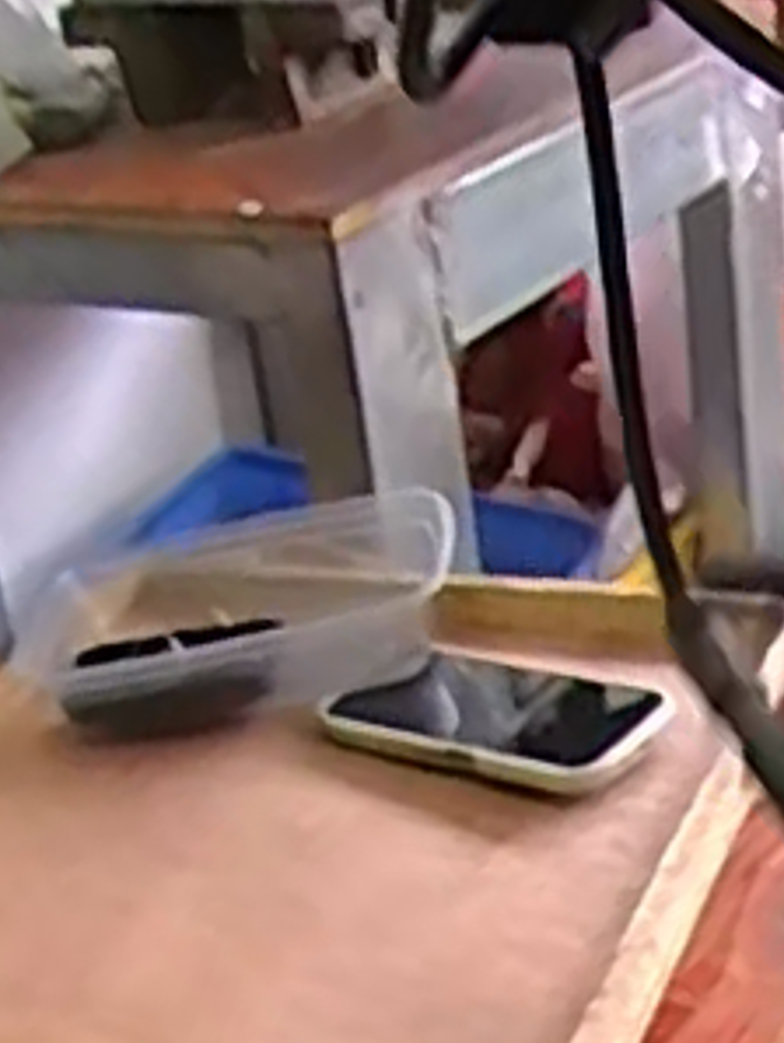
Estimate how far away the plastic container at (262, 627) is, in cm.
100.4
